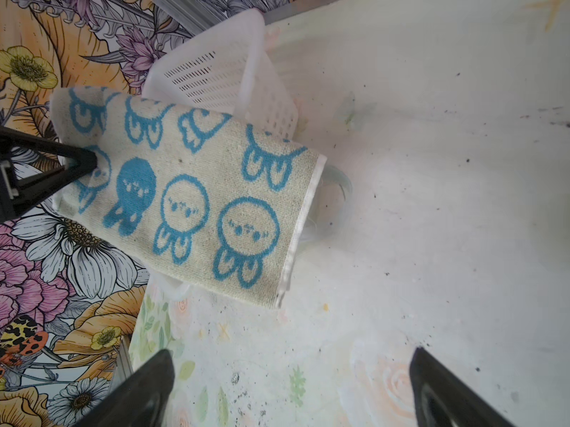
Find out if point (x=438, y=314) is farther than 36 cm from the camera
no
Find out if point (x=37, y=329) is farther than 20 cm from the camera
yes
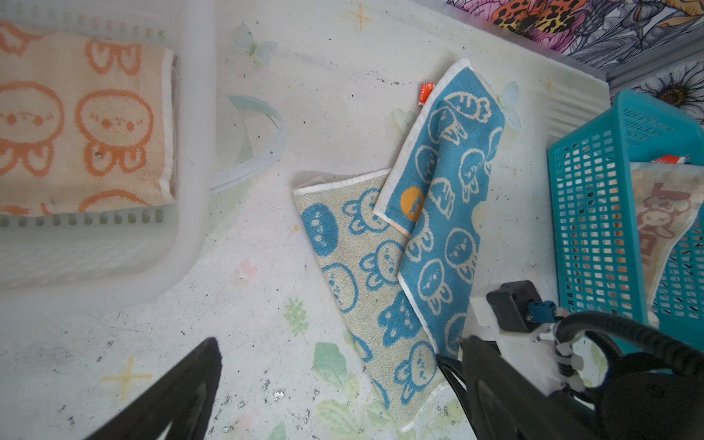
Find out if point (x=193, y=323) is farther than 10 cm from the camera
yes
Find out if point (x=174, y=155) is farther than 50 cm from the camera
no
